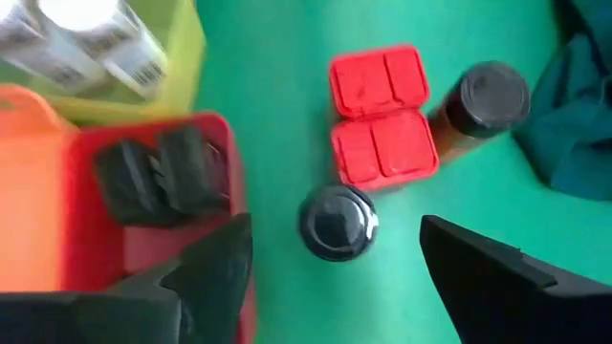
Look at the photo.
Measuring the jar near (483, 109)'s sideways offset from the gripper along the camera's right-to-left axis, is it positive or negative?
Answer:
negative
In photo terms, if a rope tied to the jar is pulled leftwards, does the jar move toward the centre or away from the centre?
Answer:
toward the centre
